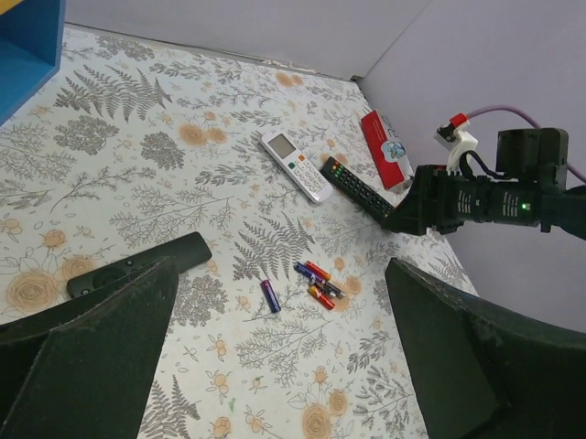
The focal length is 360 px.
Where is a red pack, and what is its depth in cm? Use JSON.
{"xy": [385, 160], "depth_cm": 74.1}
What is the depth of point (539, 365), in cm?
6.0
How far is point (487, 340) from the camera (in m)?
0.076
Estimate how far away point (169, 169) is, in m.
0.468
